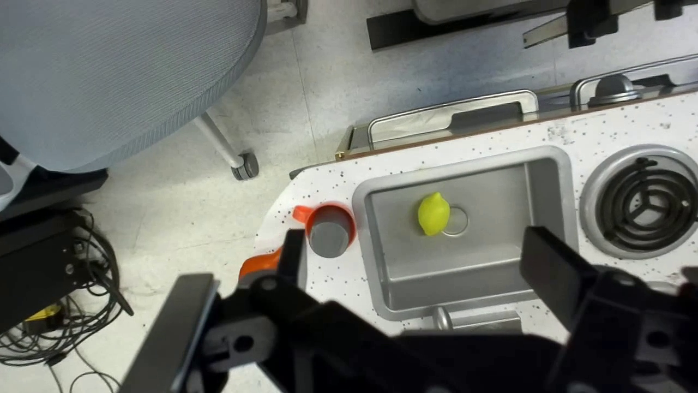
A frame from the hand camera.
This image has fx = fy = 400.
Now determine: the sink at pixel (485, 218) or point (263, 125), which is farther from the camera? point (263, 125)
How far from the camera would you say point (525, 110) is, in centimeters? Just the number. 56.3
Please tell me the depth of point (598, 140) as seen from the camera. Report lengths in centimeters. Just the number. 45.4
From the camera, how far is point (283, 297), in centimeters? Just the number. 10.3
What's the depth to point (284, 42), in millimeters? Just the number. 973
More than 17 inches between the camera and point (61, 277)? yes
